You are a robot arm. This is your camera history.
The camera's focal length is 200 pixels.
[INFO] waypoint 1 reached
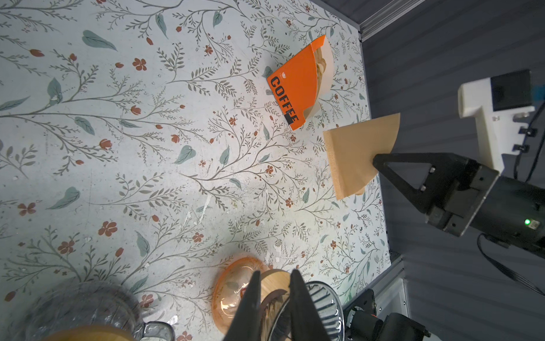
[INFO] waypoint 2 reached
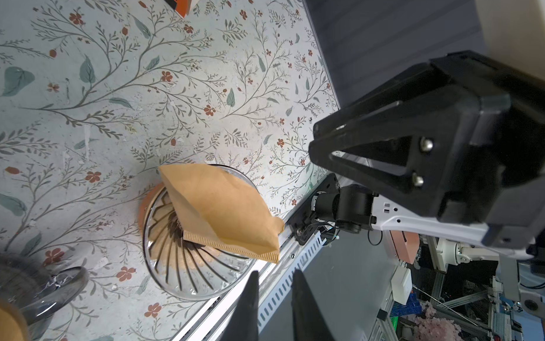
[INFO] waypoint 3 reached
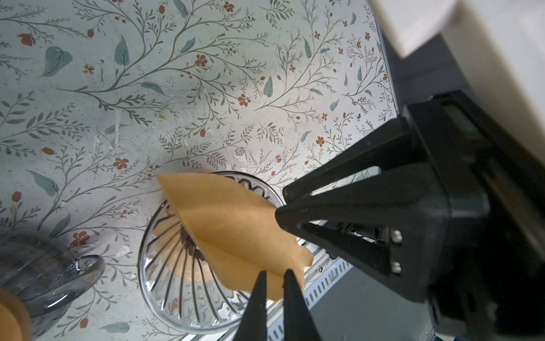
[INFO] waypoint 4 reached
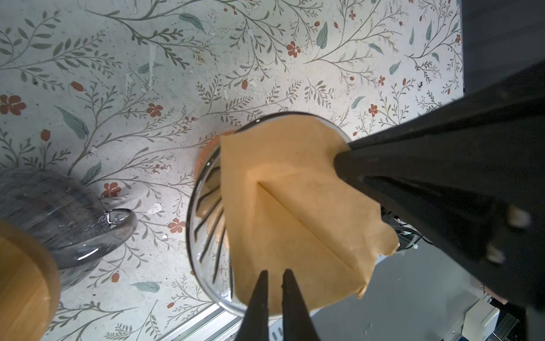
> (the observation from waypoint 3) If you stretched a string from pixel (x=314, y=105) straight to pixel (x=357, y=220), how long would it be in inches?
12.6 inches
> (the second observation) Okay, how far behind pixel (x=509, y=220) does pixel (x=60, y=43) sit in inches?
6.0 inches
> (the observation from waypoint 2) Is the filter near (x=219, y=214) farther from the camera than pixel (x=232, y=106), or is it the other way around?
pixel (x=232, y=106)
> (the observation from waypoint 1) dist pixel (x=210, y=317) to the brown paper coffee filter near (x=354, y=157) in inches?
11.9 inches
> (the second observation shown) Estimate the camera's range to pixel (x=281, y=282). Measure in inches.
16.5 inches
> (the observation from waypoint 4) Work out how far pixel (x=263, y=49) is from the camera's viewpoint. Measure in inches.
9.5 inches
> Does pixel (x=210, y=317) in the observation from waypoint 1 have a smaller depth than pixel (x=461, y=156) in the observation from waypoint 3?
nope
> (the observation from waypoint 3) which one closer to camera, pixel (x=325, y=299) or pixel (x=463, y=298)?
pixel (x=463, y=298)
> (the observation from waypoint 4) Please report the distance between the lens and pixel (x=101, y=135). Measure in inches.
7.7 inches
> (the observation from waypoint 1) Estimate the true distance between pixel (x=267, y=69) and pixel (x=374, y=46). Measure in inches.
19.5 inches
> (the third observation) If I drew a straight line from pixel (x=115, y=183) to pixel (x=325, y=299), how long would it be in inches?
16.1 inches
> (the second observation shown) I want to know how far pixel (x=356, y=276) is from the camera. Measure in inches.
23.4 inches
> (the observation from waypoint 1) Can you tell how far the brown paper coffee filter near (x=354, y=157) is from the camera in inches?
11.1 inches
